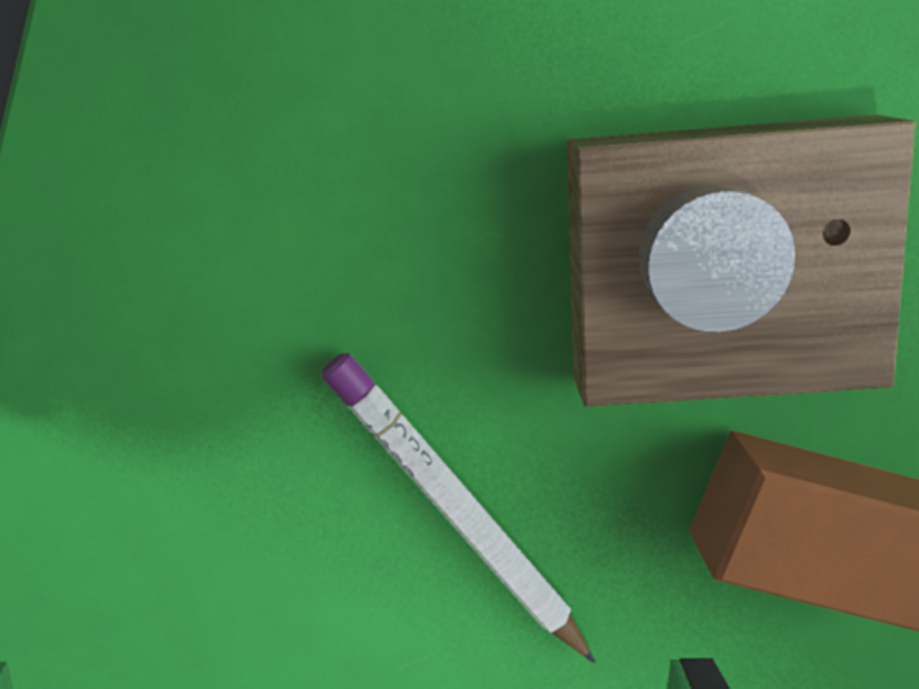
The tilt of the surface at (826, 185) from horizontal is 0 degrees.
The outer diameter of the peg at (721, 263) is 2.8 centimetres.
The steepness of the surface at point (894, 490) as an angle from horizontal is 90 degrees.
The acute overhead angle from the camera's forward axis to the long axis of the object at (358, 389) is 34 degrees.
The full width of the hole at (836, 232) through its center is 0.6 centimetres.
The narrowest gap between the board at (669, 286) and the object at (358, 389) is 3.6 centimetres.
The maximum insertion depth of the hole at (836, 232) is 0.4 centimetres.
